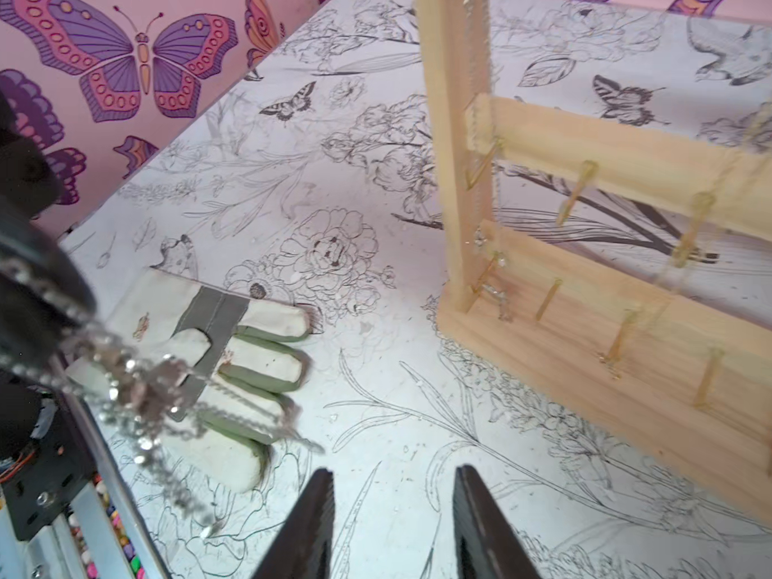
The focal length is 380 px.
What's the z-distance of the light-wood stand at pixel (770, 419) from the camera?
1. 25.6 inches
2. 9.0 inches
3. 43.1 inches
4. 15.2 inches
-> 2.
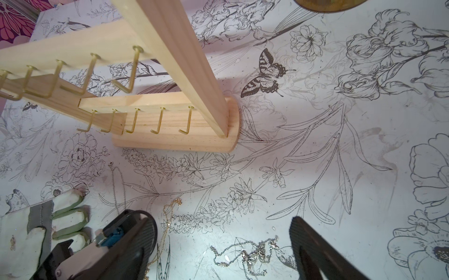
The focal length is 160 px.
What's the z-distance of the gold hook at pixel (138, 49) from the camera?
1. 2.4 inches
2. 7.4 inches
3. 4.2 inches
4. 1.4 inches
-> 3.
